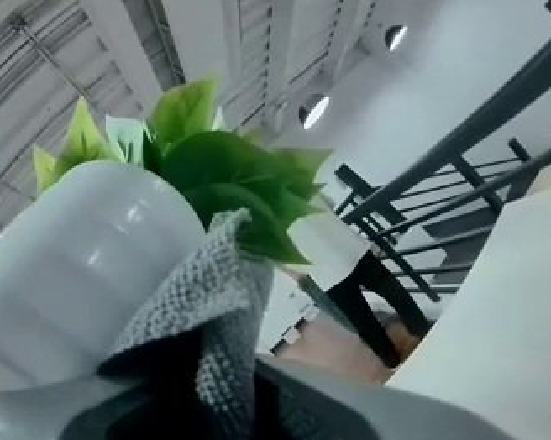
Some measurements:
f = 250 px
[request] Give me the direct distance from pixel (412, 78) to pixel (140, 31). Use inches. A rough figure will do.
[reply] 231 inches
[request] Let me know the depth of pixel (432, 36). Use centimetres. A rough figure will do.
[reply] 423 centimetres
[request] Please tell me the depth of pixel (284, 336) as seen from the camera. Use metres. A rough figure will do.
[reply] 4.05 metres
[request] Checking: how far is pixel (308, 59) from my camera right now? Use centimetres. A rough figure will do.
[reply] 426 centimetres
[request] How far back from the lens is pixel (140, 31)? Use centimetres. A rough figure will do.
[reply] 151 centimetres
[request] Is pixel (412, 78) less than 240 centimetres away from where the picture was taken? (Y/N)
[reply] N
